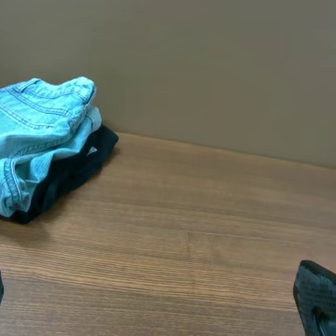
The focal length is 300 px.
What's the camera's distance to pixel (330, 305)? (in inches) -> The camera is 3 in from pixel (330, 305).
which is nearer, pixel (226, 152) or pixel (257, 195) -> Pixel (257, 195).
Compared with pixel (239, 187), is pixel (207, 312) closer to the camera? True or false? -> true
When you look at this photo, can you tell me which of the two, pixel (144, 122) or pixel (48, 42), is positioned farther away from the camera that took it? -> Pixel (144, 122) is more distant.
Length of the straight line joining pixel (330, 305) and pixel (48, 42)? (in inches) -> They're about 23 in apart.
